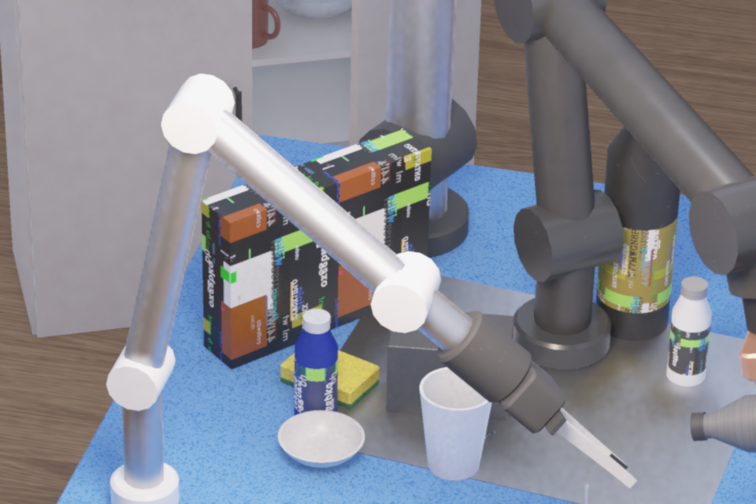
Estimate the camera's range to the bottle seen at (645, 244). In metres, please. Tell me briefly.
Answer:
About 3.24 metres.
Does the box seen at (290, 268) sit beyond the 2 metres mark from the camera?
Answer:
Yes
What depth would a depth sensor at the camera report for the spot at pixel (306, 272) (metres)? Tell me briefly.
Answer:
About 3.25 metres from the camera.
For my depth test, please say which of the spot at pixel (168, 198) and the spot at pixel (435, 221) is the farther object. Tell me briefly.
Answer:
the spot at pixel (435, 221)
